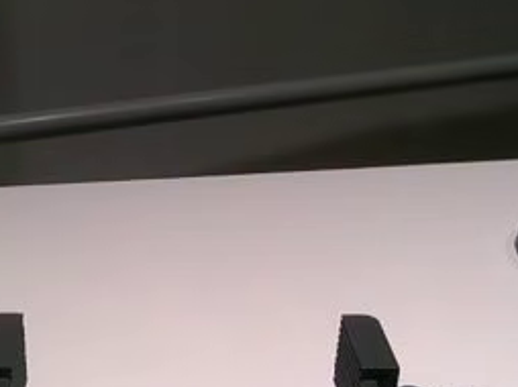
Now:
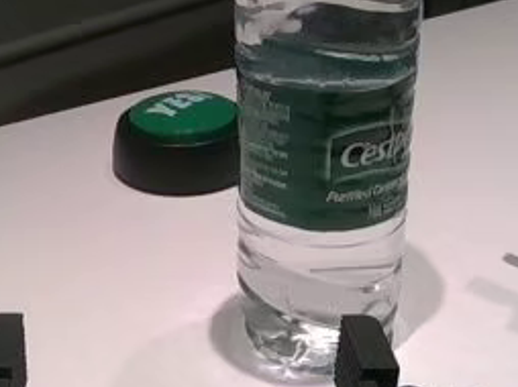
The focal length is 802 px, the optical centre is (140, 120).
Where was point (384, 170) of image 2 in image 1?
out of view
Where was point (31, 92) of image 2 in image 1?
[348, 134]
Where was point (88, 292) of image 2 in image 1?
out of view
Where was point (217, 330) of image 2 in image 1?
out of view
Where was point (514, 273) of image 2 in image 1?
out of view
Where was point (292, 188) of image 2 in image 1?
out of view
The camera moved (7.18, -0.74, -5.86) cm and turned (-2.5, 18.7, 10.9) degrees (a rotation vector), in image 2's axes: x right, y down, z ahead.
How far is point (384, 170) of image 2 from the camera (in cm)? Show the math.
Same point in image 1: out of view, so can't triangulate
Estimated depth ≈ 27.9 cm
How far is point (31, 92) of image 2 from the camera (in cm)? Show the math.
Same point in image 1: (348, 134)
Lens distortion: small
Without the rotation = (348, 134) rotated by (2.5, -18.7, -10.9) degrees = (79, 85)
Shift in x = 79 − 31 = 48 px
Pixels from centre = 79 − 140 = -61 px
Depth = (focal length × move right − pixels from centre × move ahead) ÷ shift = (802 × 7.18 − (-61) × (-5.86)) ÷ 48 = (5758.36 − 357.46) ÷ 48 = 5400.9 ÷ 48 = 112.5 cm
